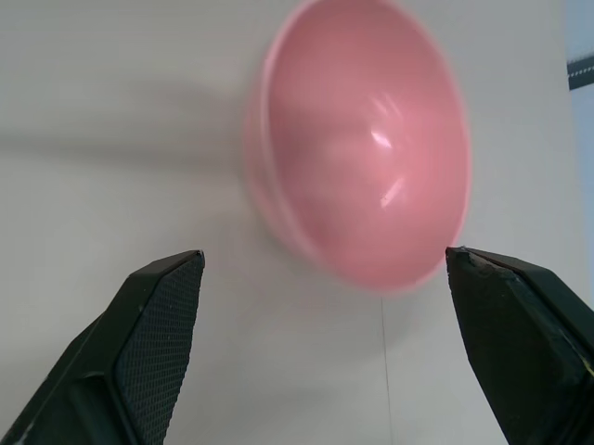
Input: How far does the spot at pixel (343,128) sit from the spot at pixel (434,75), in millimetres? Answer in JSON.
Output: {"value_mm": 74}
Input: What's the depth to the spot at pixel (434,75), in millimetres? Answer in JSON.
Output: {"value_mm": 235}
Input: Kindly provide the distance between the spot at pixel (450,146) and the spot at pixel (103,403). (Unit: millimetres) Answer in JSON.
Output: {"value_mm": 244}
Input: depth of the spot at pixel (519,321)
(Unit: millimetres) Answer in JSON.
Output: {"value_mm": 67}
Input: Relative to the camera, is the spot at pixel (571,324) farther off than the spot at pixel (374,166)? Answer in JSON.
Output: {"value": false}
Input: So how far away from us is the spot at pixel (343,128) in this picture, in millimetres? Answer in JSON.
Output: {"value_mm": 220}
Input: Give me the range from the camera to the spot at pixel (450,146). (Unit: millimetres) Answer in JSON.
Output: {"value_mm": 244}
Input: How much distance separates the camera from the spot at pixel (103,403), in millimetres? Answer in JSON.
Output: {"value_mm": 58}
